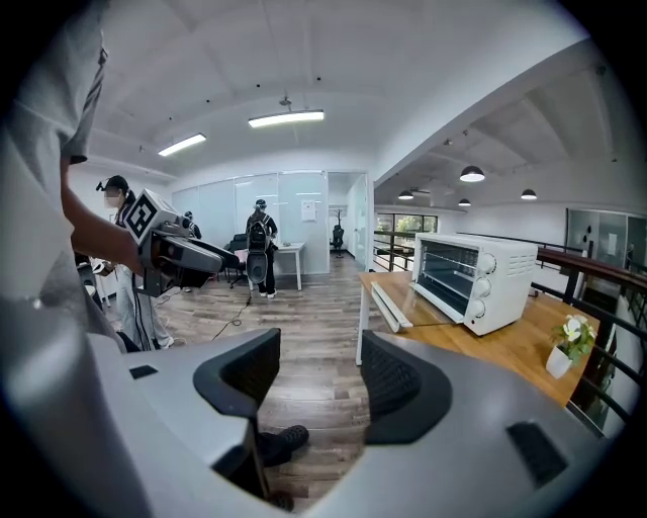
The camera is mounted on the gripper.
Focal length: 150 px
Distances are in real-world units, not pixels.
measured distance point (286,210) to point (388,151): 2.5 metres.
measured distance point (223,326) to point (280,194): 2.9 metres.
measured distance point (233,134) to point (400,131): 3.8 metres.
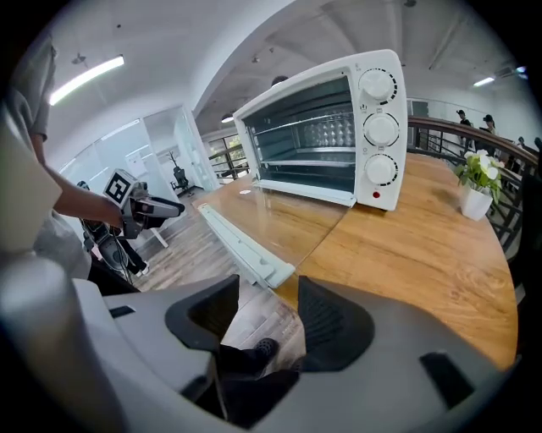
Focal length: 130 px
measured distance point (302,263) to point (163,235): 3.0 metres.
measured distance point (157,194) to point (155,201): 3.0 metres.
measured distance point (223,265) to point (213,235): 0.6 metres.
